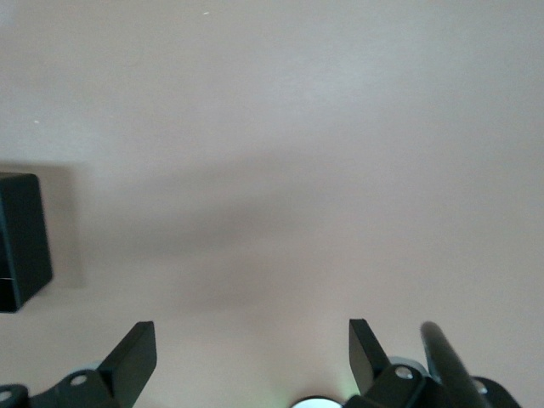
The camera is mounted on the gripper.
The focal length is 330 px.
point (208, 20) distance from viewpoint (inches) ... 21
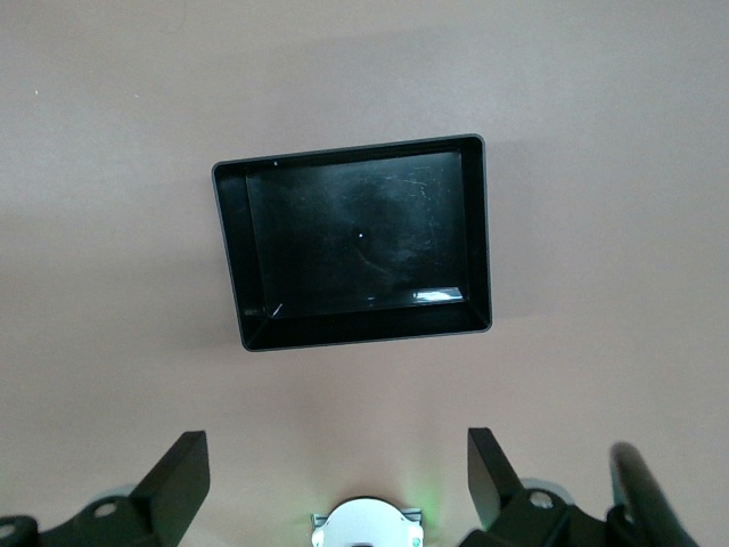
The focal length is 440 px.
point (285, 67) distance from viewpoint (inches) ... 23
